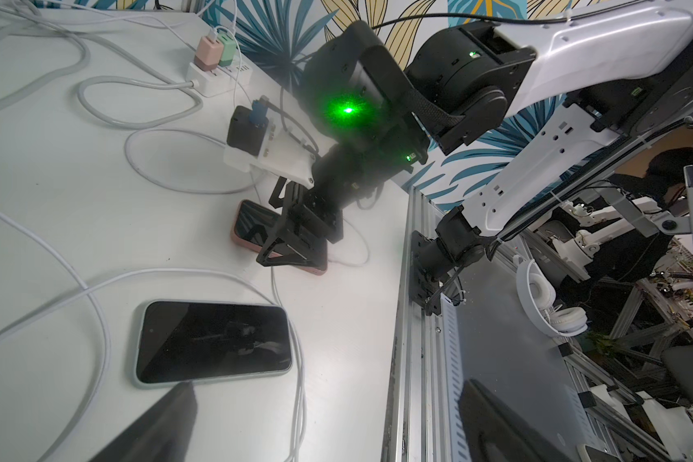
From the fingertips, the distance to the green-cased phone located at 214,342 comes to 22.1 centimeters.
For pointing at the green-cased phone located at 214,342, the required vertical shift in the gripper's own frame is down.
